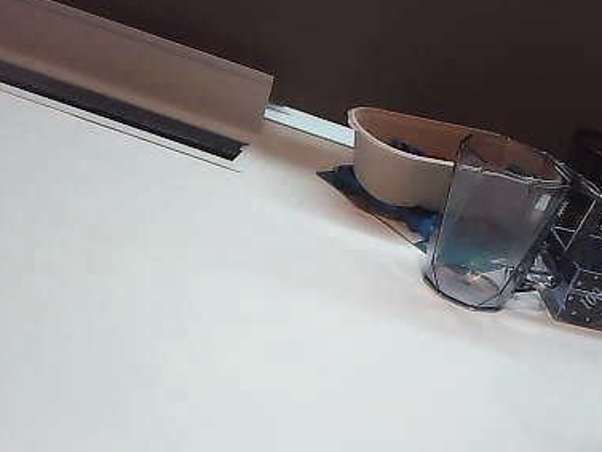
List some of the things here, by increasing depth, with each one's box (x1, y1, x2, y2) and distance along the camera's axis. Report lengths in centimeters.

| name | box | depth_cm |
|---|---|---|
| beige bowl | [348, 107, 487, 211] | 56.9 |
| blue cloth | [318, 165, 438, 240] | 58.6 |

